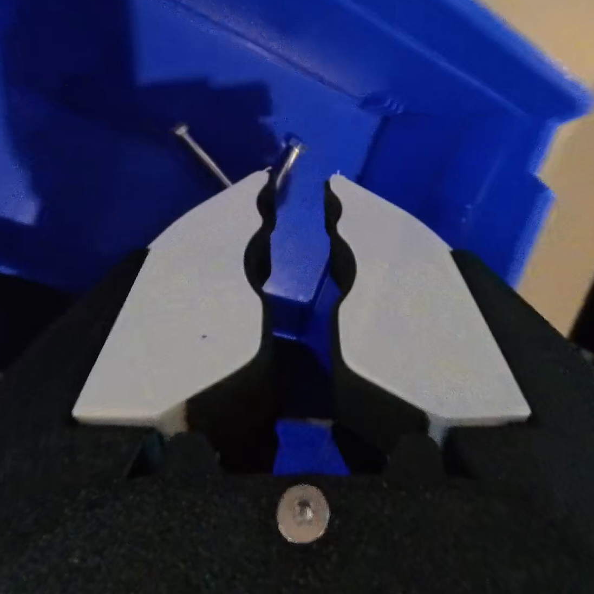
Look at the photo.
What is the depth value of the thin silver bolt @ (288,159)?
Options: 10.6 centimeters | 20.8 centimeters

20.8 centimeters

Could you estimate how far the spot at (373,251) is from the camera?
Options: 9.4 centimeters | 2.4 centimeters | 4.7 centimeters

9.4 centimeters

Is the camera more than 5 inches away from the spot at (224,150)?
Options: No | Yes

Yes

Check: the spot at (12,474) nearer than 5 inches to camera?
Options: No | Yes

Yes

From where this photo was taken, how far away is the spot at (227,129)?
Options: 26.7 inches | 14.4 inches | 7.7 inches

7.7 inches

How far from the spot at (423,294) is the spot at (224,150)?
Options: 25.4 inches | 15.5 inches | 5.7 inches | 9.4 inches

5.7 inches

